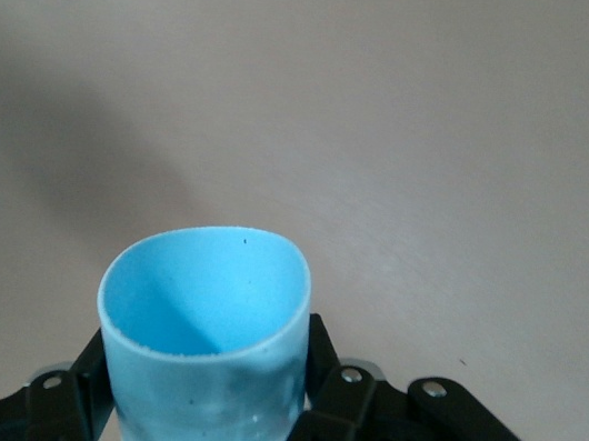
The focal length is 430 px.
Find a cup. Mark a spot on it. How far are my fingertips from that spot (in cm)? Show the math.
Where the fingertips would meet: at (213, 332), depth: about 16.4 cm
Cup: at (206, 307), depth: about 18.2 cm
Ahead = object depth - fingertip depth = 18.2 - 16.4 = 1.8 cm
Right of the fingertips: about -0.4 cm
Down from the fingertips: about -0.4 cm
Total distance = sqrt(ahead^2 + right^2 + down^2) = sqrt(1.8^2 + (-0.4)^2 + (-0.4)^2) = 1.9 cm
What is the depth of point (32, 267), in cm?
34.7
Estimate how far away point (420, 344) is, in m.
0.363
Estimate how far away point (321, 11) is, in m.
0.343
